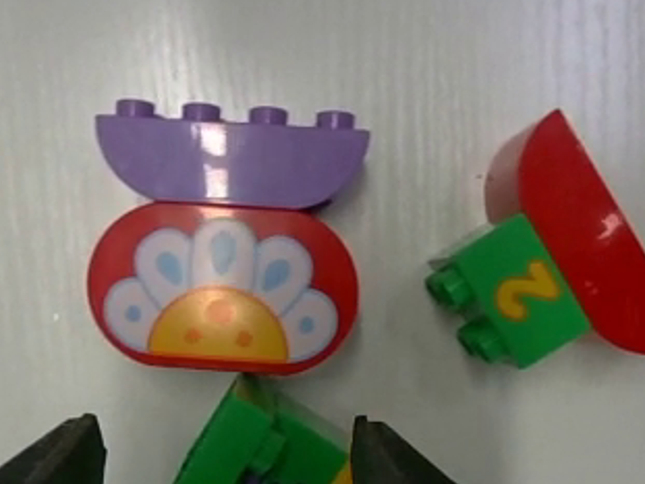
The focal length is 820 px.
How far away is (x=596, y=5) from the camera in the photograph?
0.228 metres

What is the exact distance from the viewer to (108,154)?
0.617ft

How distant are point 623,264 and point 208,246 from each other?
0.096 meters

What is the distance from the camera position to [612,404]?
0.728 feet

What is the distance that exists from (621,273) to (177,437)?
0.392ft

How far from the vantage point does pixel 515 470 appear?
220mm

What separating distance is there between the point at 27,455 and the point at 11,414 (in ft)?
0.334

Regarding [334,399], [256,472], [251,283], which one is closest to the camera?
[256,472]

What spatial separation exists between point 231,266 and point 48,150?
0.068 meters

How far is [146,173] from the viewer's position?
188 millimetres

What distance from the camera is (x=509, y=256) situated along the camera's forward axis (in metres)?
0.192

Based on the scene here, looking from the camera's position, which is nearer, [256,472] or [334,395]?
[256,472]

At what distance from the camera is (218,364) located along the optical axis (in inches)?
7.38

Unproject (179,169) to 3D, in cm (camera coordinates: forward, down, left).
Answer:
(18.9, -1.6, 3.3)

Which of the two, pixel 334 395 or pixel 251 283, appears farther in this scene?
pixel 334 395

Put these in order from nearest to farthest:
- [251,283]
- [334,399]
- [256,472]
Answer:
[256,472] → [251,283] → [334,399]

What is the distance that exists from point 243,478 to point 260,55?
0.113 meters

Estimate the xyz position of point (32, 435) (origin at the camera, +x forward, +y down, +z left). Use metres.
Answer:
(0.213, 0.053, 0.080)

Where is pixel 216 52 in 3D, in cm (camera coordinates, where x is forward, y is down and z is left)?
(22.2, -5.0, 2.8)

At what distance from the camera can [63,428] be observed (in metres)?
0.138

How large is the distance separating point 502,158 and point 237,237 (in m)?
0.071

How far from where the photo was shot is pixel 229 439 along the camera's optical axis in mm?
154

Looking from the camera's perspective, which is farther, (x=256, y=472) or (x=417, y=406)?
(x=417, y=406)
